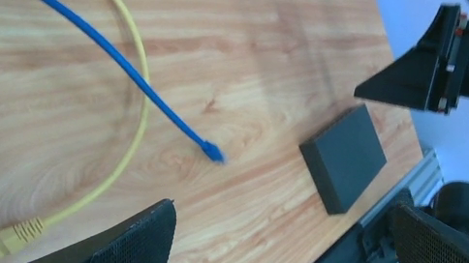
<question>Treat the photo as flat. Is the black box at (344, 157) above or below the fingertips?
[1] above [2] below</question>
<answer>1</answer>
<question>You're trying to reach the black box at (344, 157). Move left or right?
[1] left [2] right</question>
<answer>2</answer>
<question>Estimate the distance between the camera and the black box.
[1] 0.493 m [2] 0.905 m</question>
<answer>1</answer>
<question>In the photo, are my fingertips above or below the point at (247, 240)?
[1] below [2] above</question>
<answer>2</answer>
